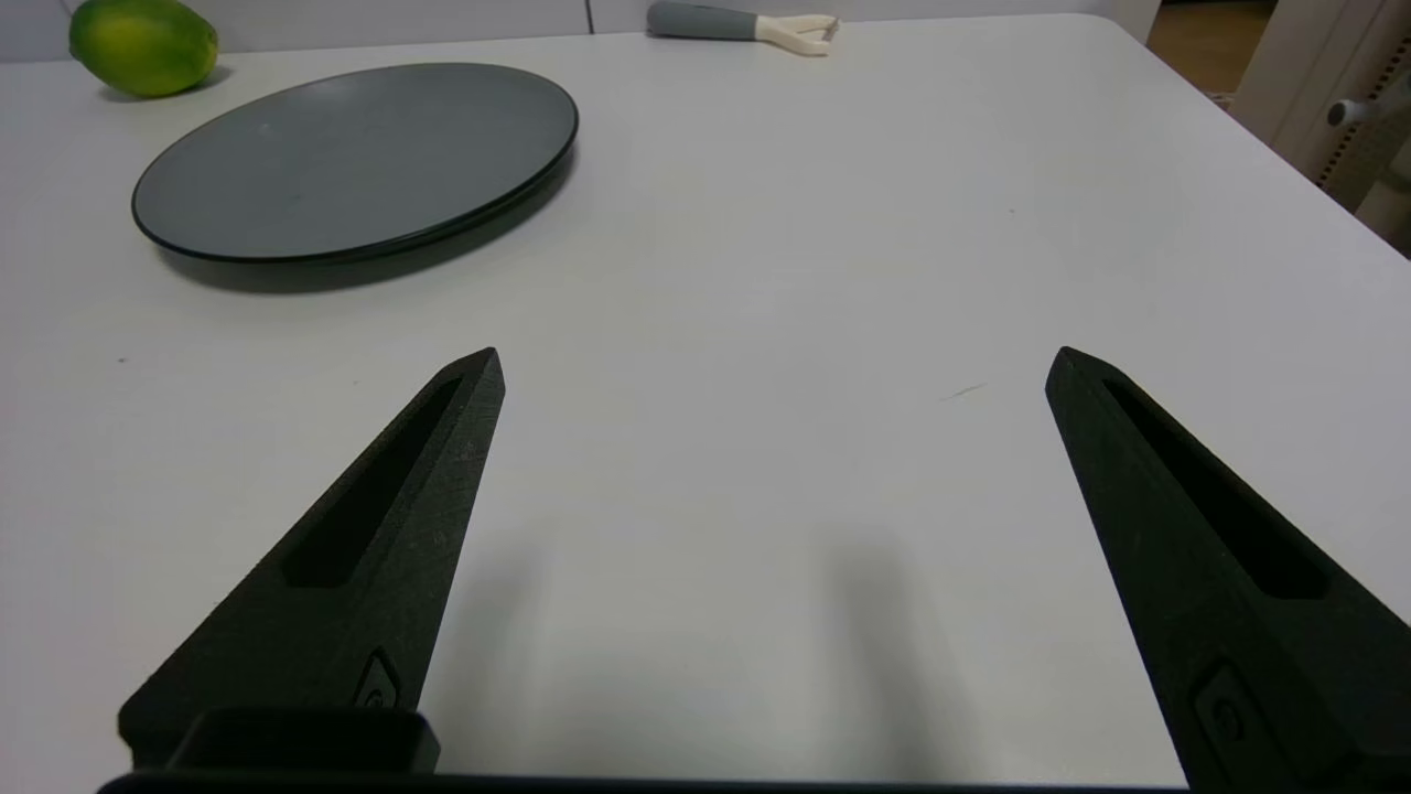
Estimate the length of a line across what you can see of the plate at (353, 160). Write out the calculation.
Physical size ≈ 21.5 cm
Edges: (131, 203), (576, 129)
Size in the image = √((576 − 131)² + (203 − 129)²) = 451 px
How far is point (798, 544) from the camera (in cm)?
20.8
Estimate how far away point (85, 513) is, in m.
0.226
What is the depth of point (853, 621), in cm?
18.9
